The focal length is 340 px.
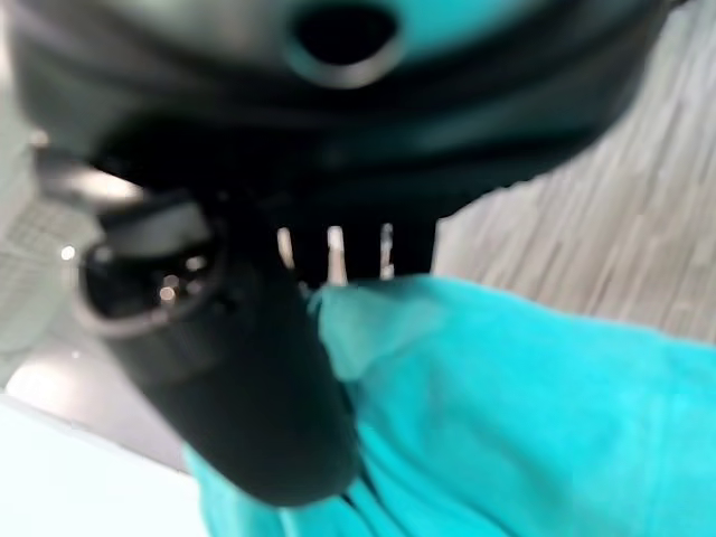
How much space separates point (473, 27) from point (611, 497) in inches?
3.90

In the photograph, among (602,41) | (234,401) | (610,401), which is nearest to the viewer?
(602,41)

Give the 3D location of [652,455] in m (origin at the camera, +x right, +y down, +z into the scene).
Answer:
(0.070, 0.042, 0.079)

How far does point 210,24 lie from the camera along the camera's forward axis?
0.045m

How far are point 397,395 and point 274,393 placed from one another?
0.036 m

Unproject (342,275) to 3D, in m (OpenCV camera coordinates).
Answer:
(-0.006, -0.002, 0.143)

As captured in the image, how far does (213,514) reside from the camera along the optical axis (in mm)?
96

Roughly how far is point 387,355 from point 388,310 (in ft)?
0.065

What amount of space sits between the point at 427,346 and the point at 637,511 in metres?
0.058

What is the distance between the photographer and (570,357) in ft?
0.310

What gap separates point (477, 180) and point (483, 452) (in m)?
0.069

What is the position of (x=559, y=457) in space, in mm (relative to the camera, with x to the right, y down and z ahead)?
(50, 43, 83)

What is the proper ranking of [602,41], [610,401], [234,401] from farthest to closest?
[610,401]
[234,401]
[602,41]

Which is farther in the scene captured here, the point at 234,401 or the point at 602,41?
the point at 234,401

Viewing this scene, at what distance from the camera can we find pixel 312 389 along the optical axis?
0.247 ft

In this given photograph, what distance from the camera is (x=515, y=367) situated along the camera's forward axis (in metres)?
0.093

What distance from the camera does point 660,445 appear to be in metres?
0.080

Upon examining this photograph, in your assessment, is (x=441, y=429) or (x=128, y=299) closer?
(x=128, y=299)

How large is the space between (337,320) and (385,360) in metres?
0.027

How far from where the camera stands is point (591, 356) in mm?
95

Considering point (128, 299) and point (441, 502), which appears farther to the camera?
point (441, 502)

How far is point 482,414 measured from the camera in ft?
0.294

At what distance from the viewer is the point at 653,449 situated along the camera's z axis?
80 millimetres
